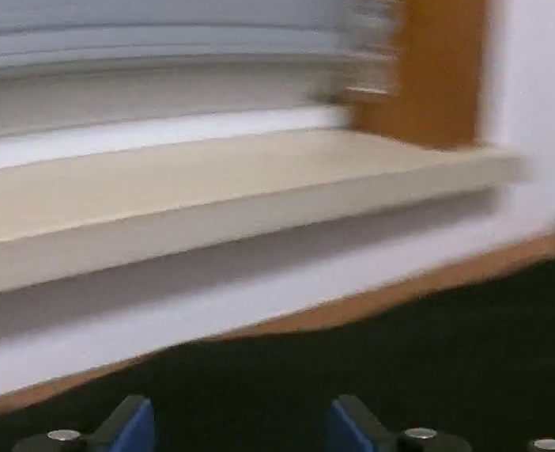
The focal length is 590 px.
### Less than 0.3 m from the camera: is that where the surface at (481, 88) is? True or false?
false

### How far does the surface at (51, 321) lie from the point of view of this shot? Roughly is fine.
around 0.32 m

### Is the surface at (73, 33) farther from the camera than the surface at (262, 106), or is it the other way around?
the surface at (262, 106)

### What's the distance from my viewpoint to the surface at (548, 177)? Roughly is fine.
around 0.65 m

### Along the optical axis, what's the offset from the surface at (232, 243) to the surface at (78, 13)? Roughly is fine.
around -0.06 m

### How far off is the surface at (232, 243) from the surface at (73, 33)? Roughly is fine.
around 0.17 m

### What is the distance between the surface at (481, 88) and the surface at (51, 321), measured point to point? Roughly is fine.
around 0.40 m

